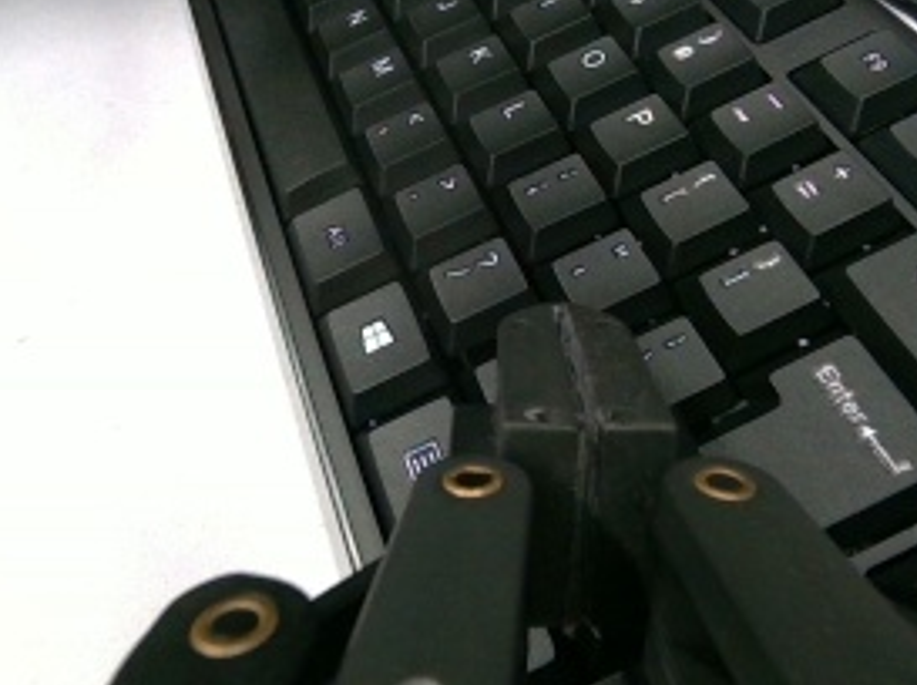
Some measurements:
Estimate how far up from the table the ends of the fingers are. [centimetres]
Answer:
2.1 centimetres.
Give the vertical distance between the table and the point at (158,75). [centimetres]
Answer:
0.0 centimetres.
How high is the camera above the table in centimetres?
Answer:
12.2 centimetres.
